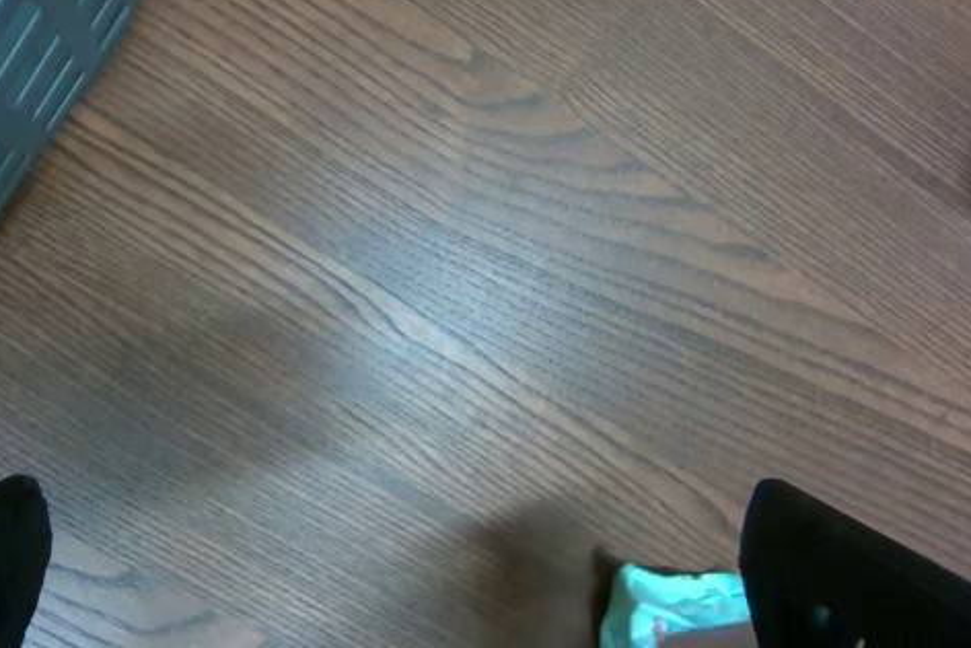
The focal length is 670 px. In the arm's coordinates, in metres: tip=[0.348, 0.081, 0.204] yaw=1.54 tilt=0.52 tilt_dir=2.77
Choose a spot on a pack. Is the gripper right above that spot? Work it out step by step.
Pack: pixel (673, 603)
Spot straight below the gripper: (297, 370)
Gap right in the image ≈ 0.184 m
Gap up in the image ≈ -0.115 m
Image right, in the arm's axes = (cos(yaw), sin(yaw)) = (cos(1.54), sin(1.54)) = (0.031, 1.000)
Image up, in the arm's axes = (-sin(yaw), cos(yaw)) = (-1.000, 0.031)
Move = gap right · image right + gap up · image up = 0.184 · (0.031, 1.000) + (-0.115) · (-1.000, 0.031) = (0.121, 0.180) m
New position = tip + move = (0.348, 0.081) + (0.121, 0.180) = (0.469, 0.261) m
Distance to move = √(0.121² + 0.180²) = 0.217 m
Lined up (within 0.02 m)? 0.217 ≥ 0.02, so no
